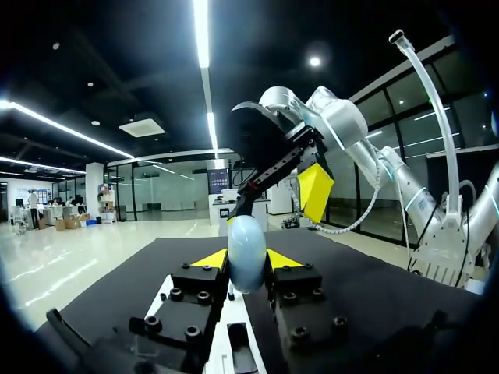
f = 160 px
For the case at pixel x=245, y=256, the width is 1.0 inches.
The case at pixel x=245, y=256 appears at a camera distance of 3.8 inches.
